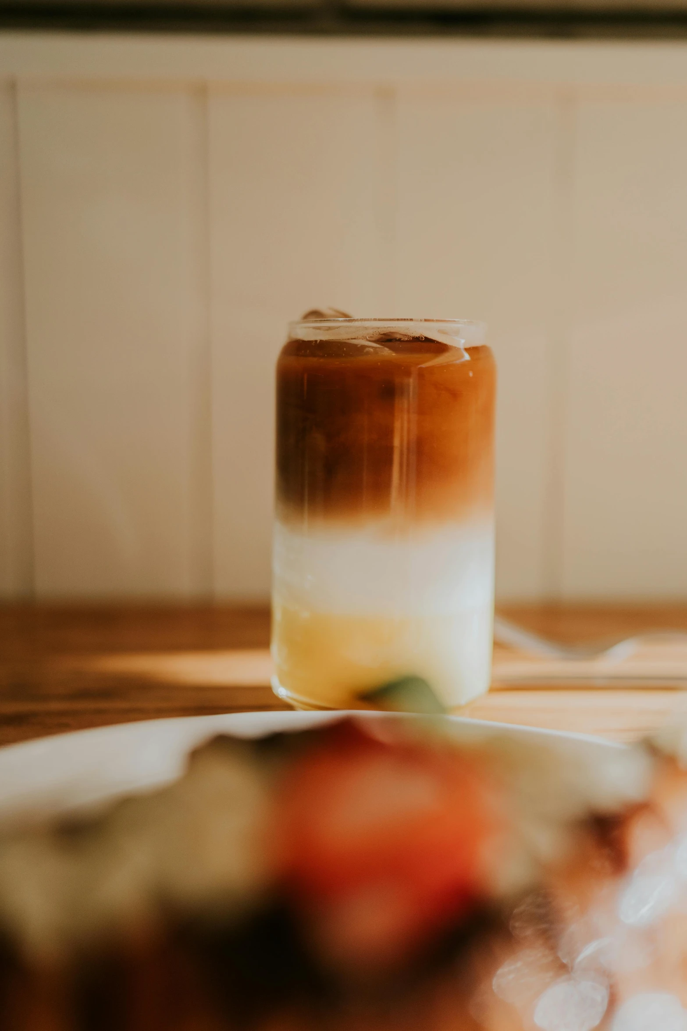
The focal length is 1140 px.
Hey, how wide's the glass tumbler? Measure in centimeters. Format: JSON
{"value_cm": 6.4}
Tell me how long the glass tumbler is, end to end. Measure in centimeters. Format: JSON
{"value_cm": 11.6}
